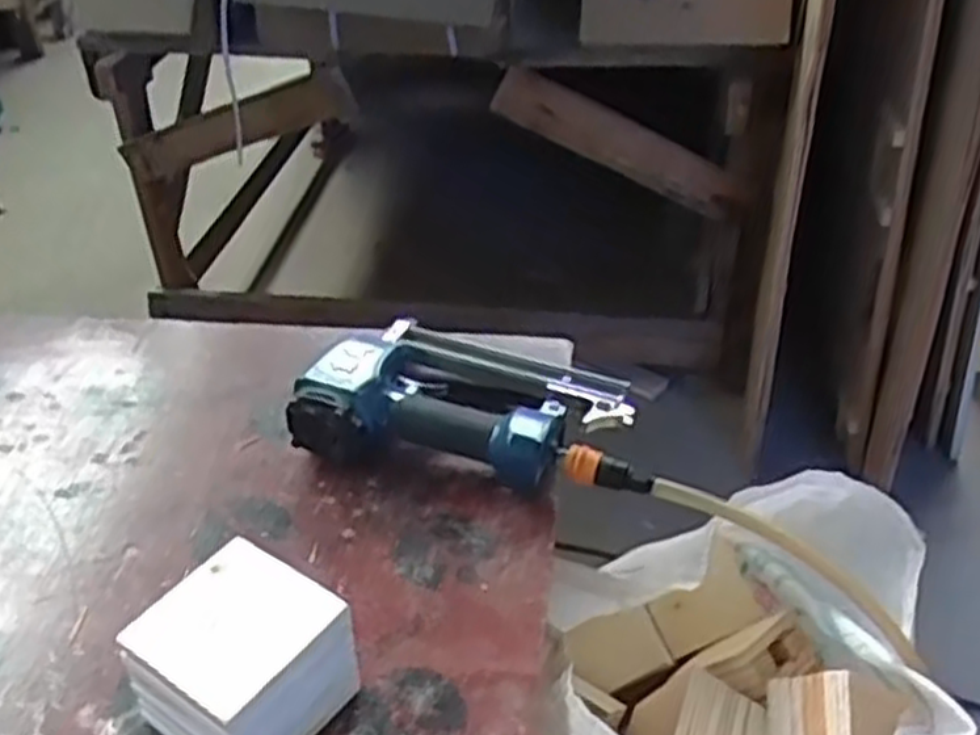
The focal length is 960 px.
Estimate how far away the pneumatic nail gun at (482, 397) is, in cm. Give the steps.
Opposite edges: (308, 369), (634, 424)
Real span ≈ 25.7 cm
Apparent span = sqrt((634 - 308)^2 + (424 - 369)^2) = 331 px
Depth = focal length * real span / apparent span = 960 * 25.7 / 331 = 74.5 cm
